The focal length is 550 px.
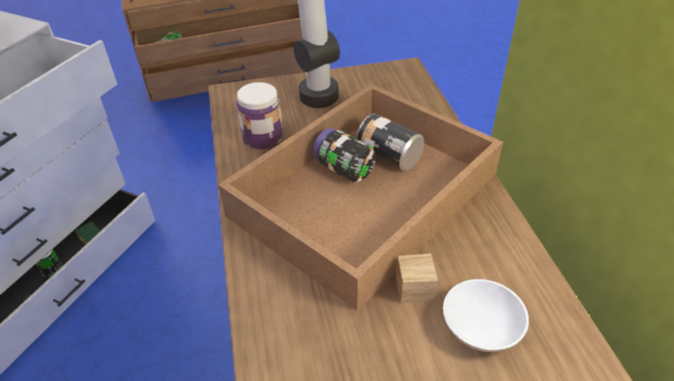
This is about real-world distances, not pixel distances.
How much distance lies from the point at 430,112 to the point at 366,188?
0.196m

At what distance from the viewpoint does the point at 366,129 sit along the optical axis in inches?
40.14

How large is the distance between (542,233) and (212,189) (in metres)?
1.334

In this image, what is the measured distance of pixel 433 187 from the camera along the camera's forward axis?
3.257 ft

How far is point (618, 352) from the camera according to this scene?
1.154 metres

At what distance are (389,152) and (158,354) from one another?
1105mm

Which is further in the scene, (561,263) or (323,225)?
(561,263)

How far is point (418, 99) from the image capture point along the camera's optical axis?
1207 mm

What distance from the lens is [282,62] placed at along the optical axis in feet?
8.952

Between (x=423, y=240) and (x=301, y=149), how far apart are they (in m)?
0.289

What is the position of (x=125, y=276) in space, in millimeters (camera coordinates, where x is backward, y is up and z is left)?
(-1912, -300, 738)

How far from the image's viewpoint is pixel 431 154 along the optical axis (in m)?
1.062

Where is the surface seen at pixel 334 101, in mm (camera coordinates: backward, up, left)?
(-1193, 194, 6)

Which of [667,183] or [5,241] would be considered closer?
[667,183]

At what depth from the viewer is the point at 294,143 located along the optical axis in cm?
99.1

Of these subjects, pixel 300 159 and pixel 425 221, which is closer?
pixel 425 221

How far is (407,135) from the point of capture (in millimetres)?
987

